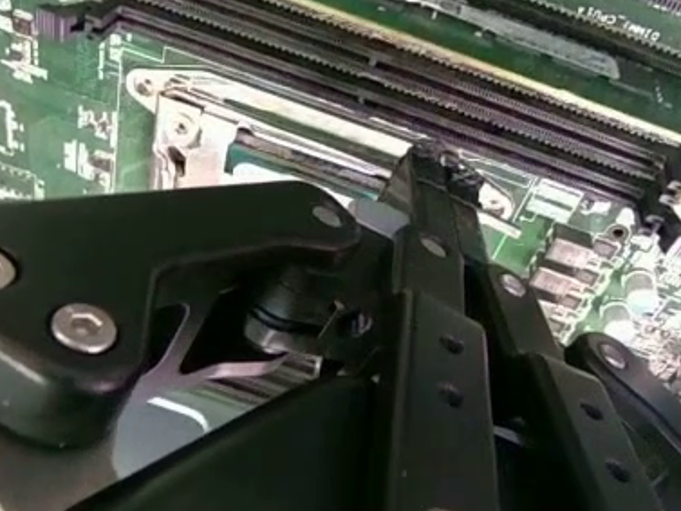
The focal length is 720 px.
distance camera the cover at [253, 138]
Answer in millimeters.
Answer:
roughly 182 mm
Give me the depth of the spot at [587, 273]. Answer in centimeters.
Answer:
roughly 18.8 cm
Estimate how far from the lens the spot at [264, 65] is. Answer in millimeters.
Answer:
roughly 168 mm
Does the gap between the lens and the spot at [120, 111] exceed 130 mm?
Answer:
yes
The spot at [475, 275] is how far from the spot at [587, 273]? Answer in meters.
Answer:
roughly 0.078 m
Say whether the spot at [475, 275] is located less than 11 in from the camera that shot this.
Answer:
yes
